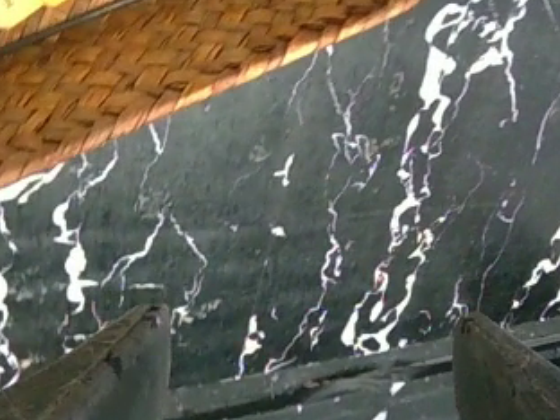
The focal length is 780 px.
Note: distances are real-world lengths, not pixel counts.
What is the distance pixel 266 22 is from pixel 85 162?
0.340ft

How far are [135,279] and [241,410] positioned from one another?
13.1 centimetres

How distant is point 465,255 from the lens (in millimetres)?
456

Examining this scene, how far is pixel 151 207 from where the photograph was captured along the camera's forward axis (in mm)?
338

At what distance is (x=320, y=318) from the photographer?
430 mm

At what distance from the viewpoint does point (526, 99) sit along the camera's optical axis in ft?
1.327

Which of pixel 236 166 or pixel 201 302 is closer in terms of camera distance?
pixel 236 166

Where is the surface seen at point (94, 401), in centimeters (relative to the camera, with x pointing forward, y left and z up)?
(10.2, 2.4, -2.5)

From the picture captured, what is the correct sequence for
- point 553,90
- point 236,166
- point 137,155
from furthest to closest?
point 553,90 > point 236,166 > point 137,155

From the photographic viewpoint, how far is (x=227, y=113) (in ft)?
1.076

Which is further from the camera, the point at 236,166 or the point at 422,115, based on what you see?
the point at 422,115

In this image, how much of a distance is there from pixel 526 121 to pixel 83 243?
0.239 metres

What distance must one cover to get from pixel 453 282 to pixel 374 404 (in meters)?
0.102

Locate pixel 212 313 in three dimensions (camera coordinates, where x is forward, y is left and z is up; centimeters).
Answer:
(39.0, 3.3, -5.2)

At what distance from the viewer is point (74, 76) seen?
249 mm

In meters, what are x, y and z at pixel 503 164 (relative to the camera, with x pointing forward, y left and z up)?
(0.426, -0.124, 0.025)

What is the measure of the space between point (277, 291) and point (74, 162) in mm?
136

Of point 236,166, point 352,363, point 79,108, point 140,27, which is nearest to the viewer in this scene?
point 79,108

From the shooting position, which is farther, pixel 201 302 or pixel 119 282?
pixel 201 302

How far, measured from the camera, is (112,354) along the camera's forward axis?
0.114 meters

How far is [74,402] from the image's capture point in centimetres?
9.6

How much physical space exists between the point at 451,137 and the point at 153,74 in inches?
7.89

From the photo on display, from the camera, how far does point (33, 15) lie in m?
0.265
